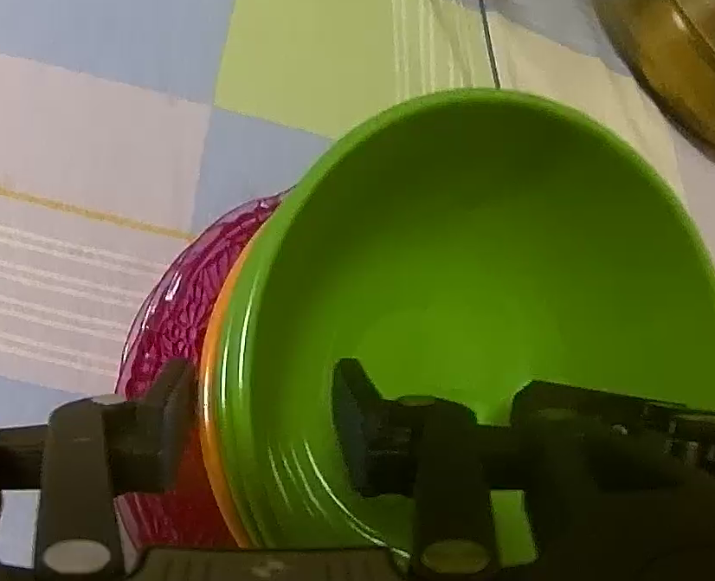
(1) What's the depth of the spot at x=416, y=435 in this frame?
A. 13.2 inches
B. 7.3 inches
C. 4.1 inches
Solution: C
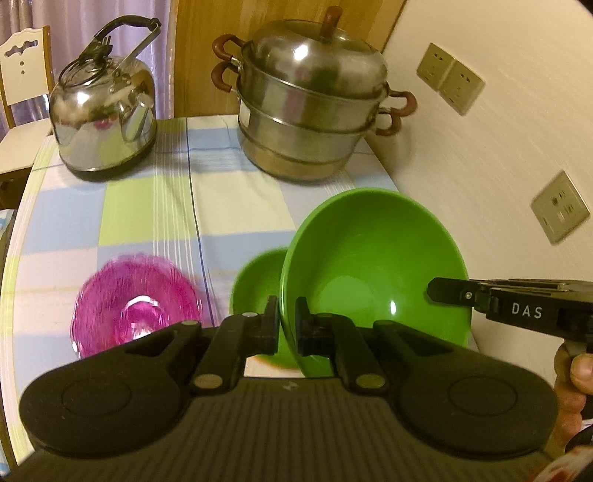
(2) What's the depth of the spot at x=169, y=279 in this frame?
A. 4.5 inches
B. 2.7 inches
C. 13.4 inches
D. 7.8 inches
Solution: C
